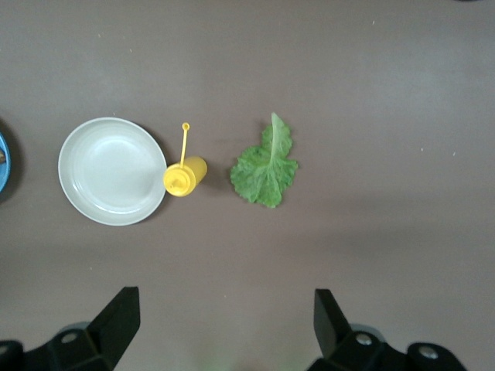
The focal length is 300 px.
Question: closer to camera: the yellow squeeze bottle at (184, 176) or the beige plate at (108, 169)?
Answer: The yellow squeeze bottle.

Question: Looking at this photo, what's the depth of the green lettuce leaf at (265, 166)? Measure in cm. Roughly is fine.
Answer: 55 centimeters.

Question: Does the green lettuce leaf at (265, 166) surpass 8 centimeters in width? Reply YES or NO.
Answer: YES.

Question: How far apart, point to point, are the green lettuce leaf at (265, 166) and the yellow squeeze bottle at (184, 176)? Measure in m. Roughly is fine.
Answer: 0.18 meters.

